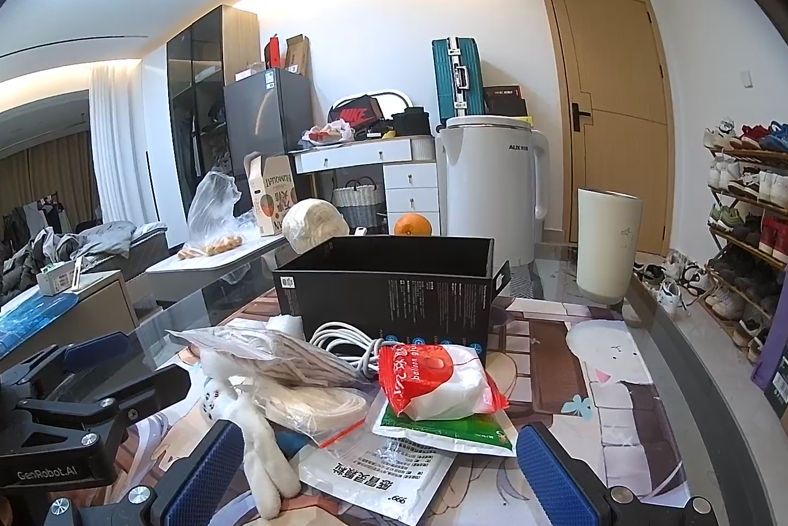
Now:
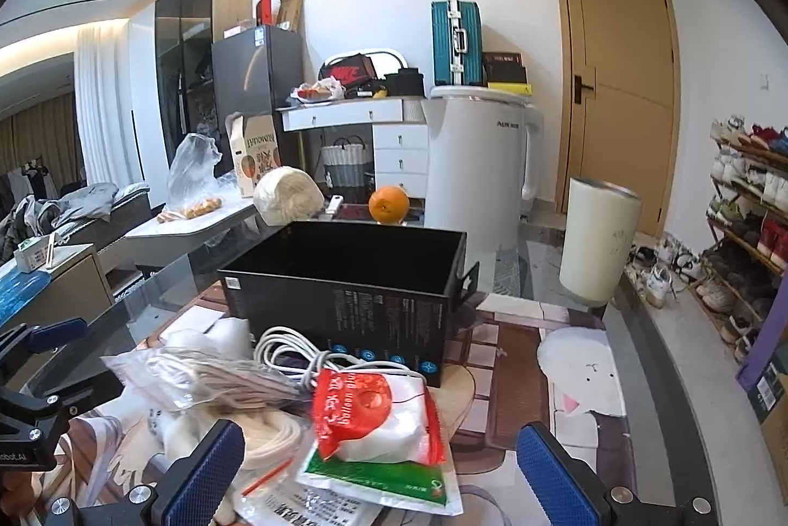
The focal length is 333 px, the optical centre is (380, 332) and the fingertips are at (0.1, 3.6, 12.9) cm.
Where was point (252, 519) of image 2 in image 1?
[321, 485]
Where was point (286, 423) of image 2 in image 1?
[349, 397]
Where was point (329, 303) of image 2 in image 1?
[384, 294]
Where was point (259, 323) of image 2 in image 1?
[311, 321]
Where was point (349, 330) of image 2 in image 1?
[401, 319]
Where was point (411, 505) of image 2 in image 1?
[483, 450]
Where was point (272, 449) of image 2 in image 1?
[344, 411]
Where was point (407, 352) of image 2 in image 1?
[455, 335]
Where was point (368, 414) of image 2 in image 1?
[434, 373]
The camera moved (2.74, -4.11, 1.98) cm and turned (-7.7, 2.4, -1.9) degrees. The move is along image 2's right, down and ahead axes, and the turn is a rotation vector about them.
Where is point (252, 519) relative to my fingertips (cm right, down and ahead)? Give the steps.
Match in image 1: (321, 485)
Lens distortion: too large to triangulate
Estimated depth ≈ 14.5 cm
Right of the camera ≈ -6.7 cm
Down from the camera ≈ 9.8 cm
Offset = (right, down, depth) − fingertips = (-6.7, 9.8, 14.5) − (0.1, 3.6, 12.9) = (-6.8, 6.2, 1.6) cm
Between the fingers? no
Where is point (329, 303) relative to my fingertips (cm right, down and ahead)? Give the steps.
Match in image 1: (384, 294)
Lens distortion: small
Corrected for the turn = (384, 294) rotated by (7.7, -2.4, 1.9) degrees = (372, 248)
Shift in y = 248 − 303 = -55 px
Pixels from centre = 248 − 332 = -84 px
Depth = (focal length × move down − pixels from centre × move ahead) / shift = (333 × (-4.11) − (-84) × 1.98) / (-55) = (-1368.63 − (-166.32)) / (-55) = -1202.31 / (-55) = 21.9 cm
Right of the camera = (x − centre x) × depth / focal length = (329 − 380) × 21.9 / 333 = -3.4 cm
Down from the camera = (y − centre y) × depth / focal length = (303 − 332) × 21.9 / 333 = -1.9 cm
Offset = (right, down, depth) − fingertips = (-3.4, -1.9, 21.9) − (0.1, 3.6, 12.9) = (-3.5, -5.5, 9.0) cm
Between the fingers? no
